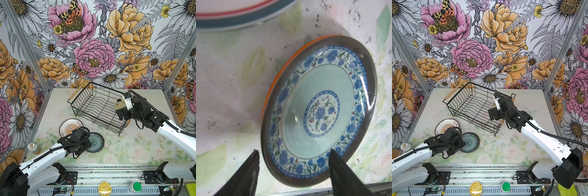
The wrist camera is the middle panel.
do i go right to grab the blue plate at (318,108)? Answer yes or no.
Yes
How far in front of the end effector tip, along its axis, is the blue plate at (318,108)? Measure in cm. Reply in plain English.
Approx. 4.1 cm.
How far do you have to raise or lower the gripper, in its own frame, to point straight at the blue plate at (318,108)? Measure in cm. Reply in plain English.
About 1.9 cm up.
